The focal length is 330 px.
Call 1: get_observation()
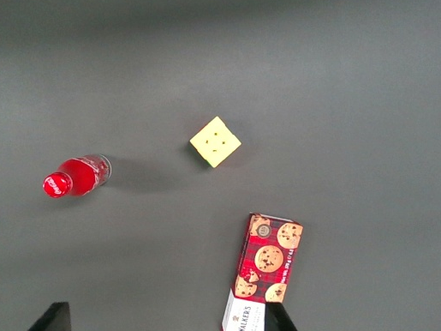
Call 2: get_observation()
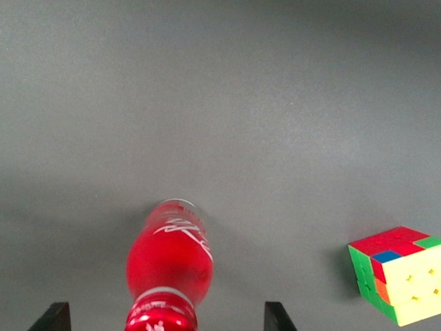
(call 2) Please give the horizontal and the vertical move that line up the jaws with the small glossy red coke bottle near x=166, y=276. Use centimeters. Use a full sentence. Lining up the fingers on the small glossy red coke bottle near x=166, y=276 means moving them 0.1 cm to the right and 1.5 cm up.
